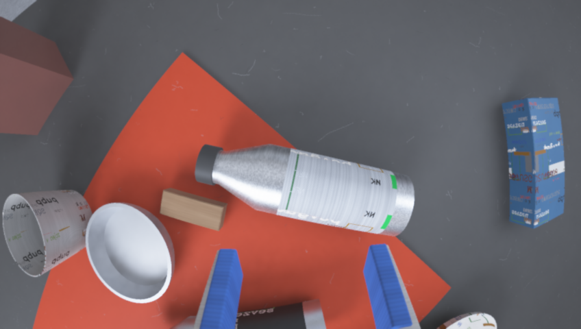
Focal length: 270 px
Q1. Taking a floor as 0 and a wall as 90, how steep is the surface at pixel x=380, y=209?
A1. 6°.

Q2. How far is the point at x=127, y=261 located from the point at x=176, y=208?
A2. 9.3 centimeters.

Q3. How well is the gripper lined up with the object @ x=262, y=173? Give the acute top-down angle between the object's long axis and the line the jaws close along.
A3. 14°.

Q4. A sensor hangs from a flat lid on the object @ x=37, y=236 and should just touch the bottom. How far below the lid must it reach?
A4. 7.1 centimeters.

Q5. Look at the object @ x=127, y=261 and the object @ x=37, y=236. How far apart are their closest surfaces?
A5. 0.6 centimeters.

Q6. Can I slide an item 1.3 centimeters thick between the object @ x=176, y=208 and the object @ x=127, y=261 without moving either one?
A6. No.

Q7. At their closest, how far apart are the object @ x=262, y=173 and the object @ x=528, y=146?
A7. 15.8 centimeters.

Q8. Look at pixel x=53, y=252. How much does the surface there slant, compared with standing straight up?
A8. 2°.

